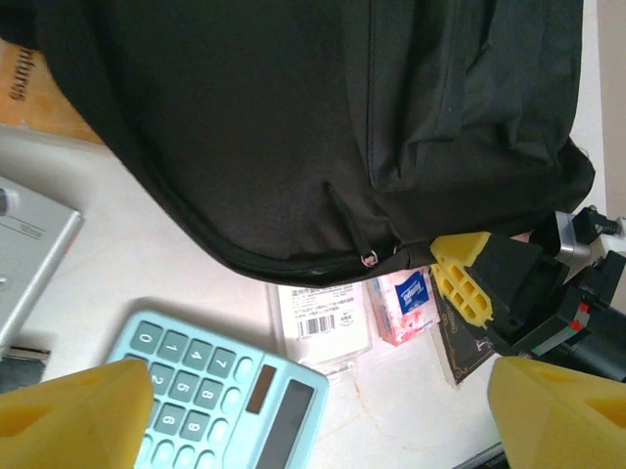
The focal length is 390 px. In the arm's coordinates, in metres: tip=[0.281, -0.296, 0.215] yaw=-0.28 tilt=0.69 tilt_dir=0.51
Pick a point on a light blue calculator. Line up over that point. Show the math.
Light blue calculator: at (215, 396)
Going straight down, the gripper lands at: (178, 291)
Offset right in the image ≈ 0.020 m
Offset up in the image ≈ -0.070 m
Image right, in the arm's axes = (cos(yaw), sin(yaw)) = (cos(-0.28), sin(-0.28)) = (0.961, -0.276)
Image up, in the arm's axes = (-sin(yaw), cos(yaw)) = (0.276, 0.961)
Move = offset right × image right + offset up × image up = 0.020 × (0.961, -0.276) + (-0.070) × (0.276, 0.961) = (0.000, -0.073) m
New position = tip + move = (0.281, -0.296) + (0.000, -0.073) = (0.281, -0.369) m
Length of the move = √(0.000² + (-0.073)²) = 0.073 m
Lined up already (within 0.02 m)? 0.073 ≥ 0.02, so no
